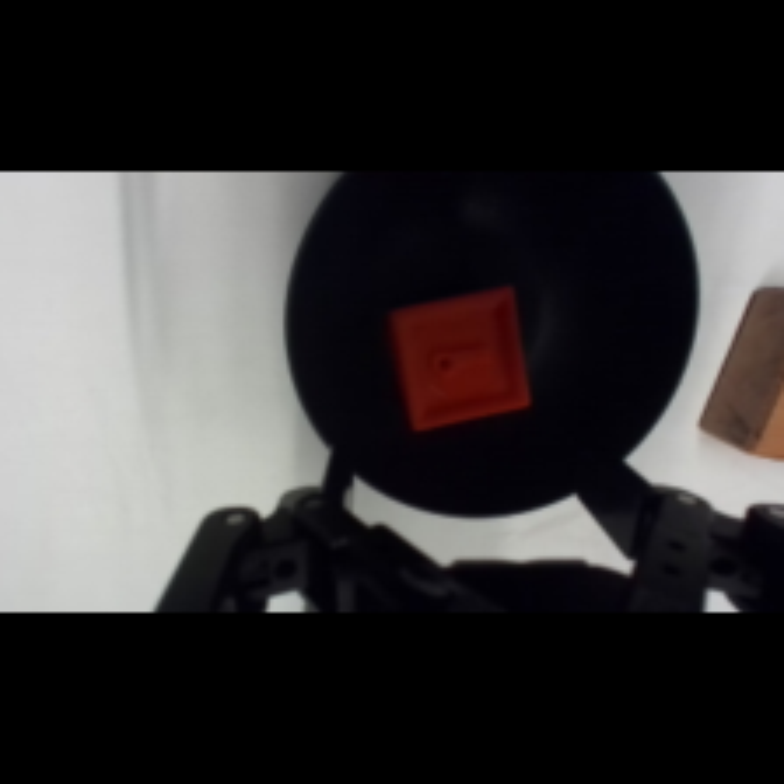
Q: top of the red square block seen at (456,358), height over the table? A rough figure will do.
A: 4 centimeters.
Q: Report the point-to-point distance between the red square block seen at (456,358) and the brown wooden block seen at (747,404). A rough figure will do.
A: 17 centimeters.
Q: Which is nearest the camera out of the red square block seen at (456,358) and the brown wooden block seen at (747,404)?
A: The red square block.
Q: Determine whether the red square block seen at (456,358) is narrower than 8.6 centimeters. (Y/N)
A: Y.
